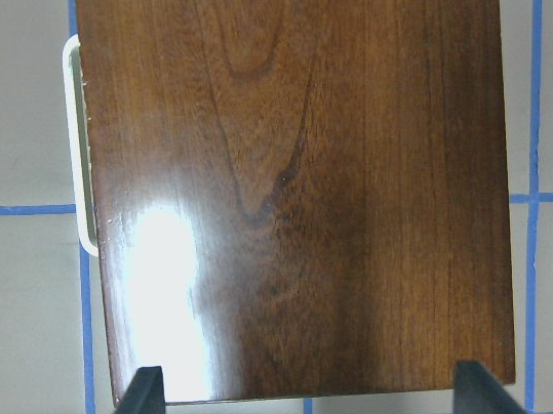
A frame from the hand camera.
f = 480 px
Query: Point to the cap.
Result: Not visible.
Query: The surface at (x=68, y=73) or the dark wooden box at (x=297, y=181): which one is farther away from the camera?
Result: The surface at (x=68, y=73).
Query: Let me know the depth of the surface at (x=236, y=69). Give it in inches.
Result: 11.5 inches.
